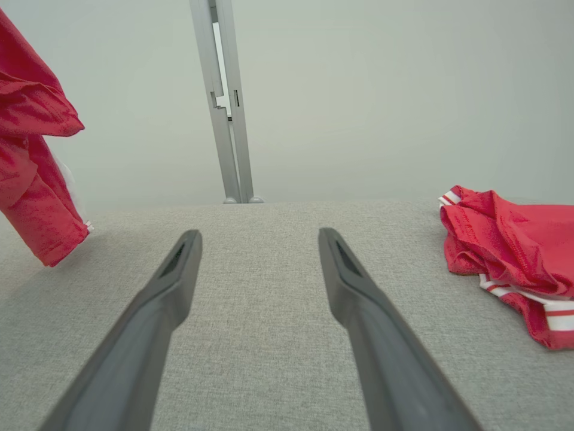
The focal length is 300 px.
Say which is nearer to the lens: the spot at [213, 141] or the spot at [503, 206]. Answer: The spot at [503, 206].
I want to know how far the spot at [191, 208] is from the camera. Report lengths in millimetres. Answer: 455 millimetres.
Who is nearer to the camera, the spot at [440, 343] or the spot at [497, 127]? Answer: The spot at [440, 343].
How far off is the spot at [346, 60] from whoever took this picture? Report lengths in millimetres. Answer: 620 millimetres.
More than 200 millimetres between the camera and the spot at [35, 206]? Answer: Yes.
I want to know how far the spot at [346, 60] is from the spot at [191, 208]. Report lengths in millimetres. Answer: 441 millimetres.
Taking depth into account, what's the distance between the spot at [503, 206] and the spot at [35, 206]? Report lengths in millimetres. Answer: 472 millimetres.
